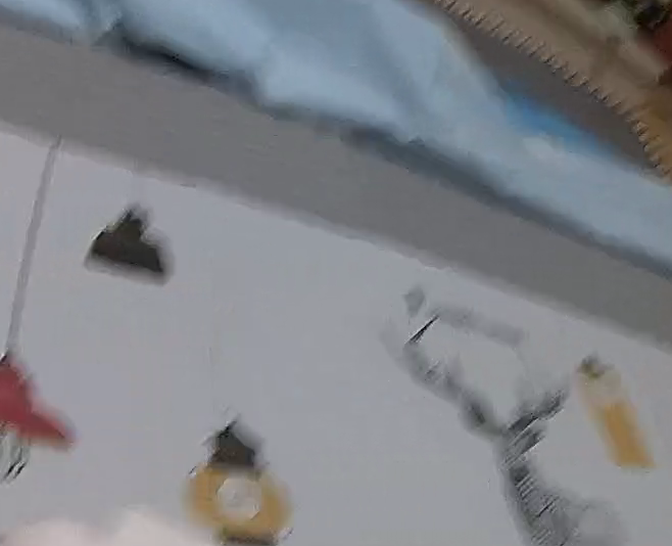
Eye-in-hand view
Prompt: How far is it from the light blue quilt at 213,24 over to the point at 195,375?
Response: 15.0 in.

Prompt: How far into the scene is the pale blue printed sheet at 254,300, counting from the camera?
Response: 20.7 in.

